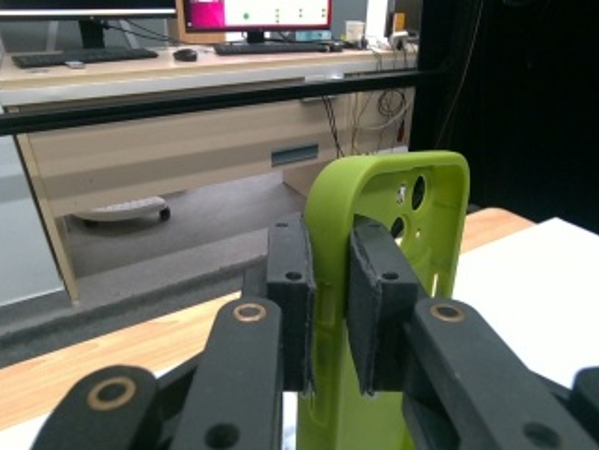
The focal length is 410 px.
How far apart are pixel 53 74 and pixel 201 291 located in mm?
830

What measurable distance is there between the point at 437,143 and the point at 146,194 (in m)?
1.06

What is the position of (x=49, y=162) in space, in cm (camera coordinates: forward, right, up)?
(118.0, -74.8, 18.8)

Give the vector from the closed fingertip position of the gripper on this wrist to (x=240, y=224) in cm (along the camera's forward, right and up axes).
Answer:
(177.7, -28.2, 1.2)

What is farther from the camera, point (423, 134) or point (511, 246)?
point (423, 134)

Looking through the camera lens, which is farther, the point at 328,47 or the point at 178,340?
the point at 328,47

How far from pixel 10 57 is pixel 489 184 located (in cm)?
180.9

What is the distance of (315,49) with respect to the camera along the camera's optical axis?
1.58 m

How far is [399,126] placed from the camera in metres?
1.82

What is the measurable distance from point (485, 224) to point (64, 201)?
1.20 metres

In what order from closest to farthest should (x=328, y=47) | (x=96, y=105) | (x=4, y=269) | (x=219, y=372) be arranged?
(x=219, y=372) < (x=96, y=105) < (x=4, y=269) < (x=328, y=47)

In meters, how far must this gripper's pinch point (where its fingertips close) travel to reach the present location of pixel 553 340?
0.41

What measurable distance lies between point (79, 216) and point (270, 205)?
0.89m

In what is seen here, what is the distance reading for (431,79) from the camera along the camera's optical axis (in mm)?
1368

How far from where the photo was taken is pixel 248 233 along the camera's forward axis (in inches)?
71.51

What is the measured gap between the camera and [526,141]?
1453 millimetres

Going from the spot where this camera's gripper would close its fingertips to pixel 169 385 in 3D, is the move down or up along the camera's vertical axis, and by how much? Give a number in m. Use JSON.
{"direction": "down", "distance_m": 0.018}

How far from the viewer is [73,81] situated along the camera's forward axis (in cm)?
109.7

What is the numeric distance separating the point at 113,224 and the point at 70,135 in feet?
2.48

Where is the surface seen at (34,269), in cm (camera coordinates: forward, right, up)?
(126.5, -85.2, -14.1)

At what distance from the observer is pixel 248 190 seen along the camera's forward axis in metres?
2.21

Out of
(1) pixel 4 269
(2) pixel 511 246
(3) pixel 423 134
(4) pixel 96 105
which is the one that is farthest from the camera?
(3) pixel 423 134

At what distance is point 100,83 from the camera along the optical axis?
1.11 meters

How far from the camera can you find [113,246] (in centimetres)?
169.9

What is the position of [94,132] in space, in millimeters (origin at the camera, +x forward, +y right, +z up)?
(1207, -624, 282)

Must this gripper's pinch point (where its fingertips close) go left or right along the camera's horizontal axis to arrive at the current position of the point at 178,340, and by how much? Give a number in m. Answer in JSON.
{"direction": "left", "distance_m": 0.135}
